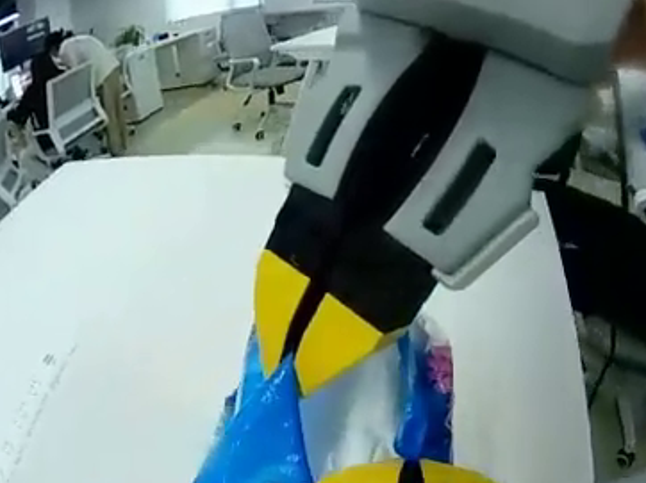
Which is closer to where the photo was taken from, the spot at pixel (x=206, y=243) or the spot at pixel (x=163, y=82)? Use a full sentence. -> Of the spot at pixel (x=206, y=243) and the spot at pixel (x=163, y=82), the one in front from the camera's view is the spot at pixel (x=206, y=243).
Tell me the depth offset from the spot at pixel (x=341, y=170) to the spot at pixel (x=202, y=385). [centimetres] Use a full sentence. -> The additional distance from the camera to the spot at pixel (x=202, y=385), beyond the spot at pixel (x=341, y=170), is 22.6 centimetres.
please estimate depth for the spot at pixel (x=496, y=43)
[centimetres] Use a full sentence. -> The camera sees the spot at pixel (x=496, y=43) at a depth of 7.4 centimetres.
Range to the spot at pixel (x=511, y=305)? [centimetres] Use a full sentence. -> The camera sees the spot at pixel (x=511, y=305) at a depth of 36.6 centimetres.
i need the depth for the spot at pixel (x=636, y=339)
[centimetres] Use a full sentence. -> From the viewpoint of this photo, the spot at pixel (x=636, y=339) is 56.3 centimetres away.
